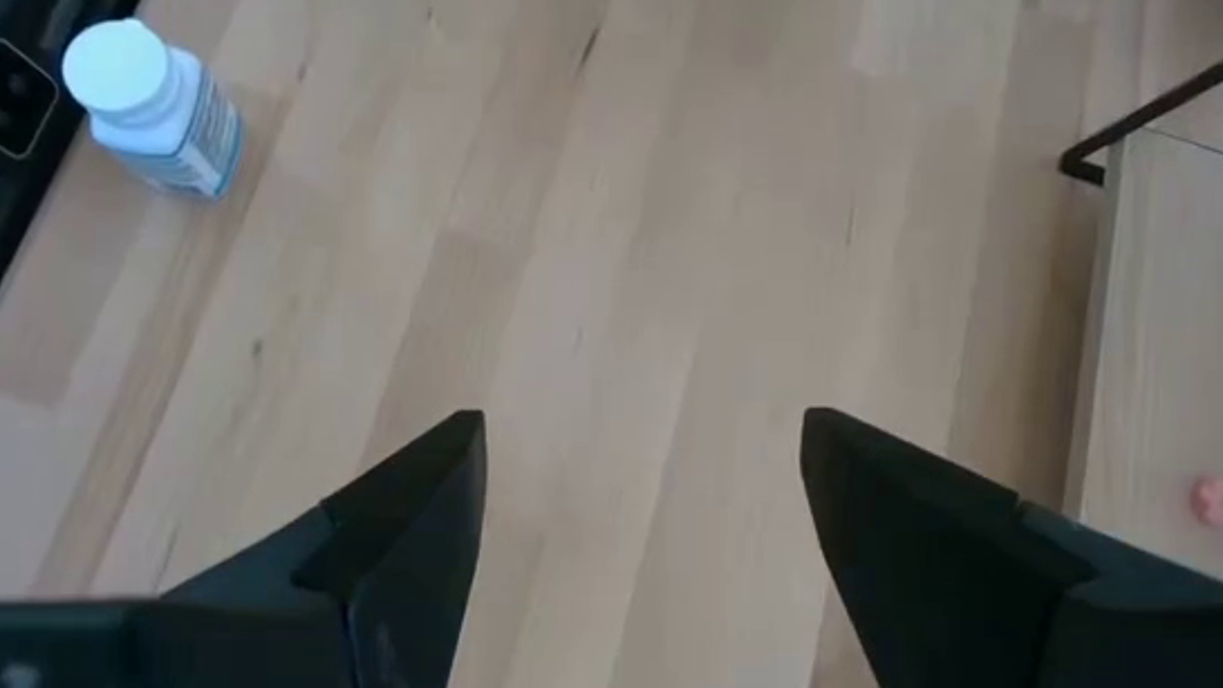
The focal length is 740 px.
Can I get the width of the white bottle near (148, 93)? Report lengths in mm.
52 millimeters
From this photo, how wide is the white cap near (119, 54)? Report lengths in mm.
41 millimeters
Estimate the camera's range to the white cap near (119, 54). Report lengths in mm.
292 millimeters
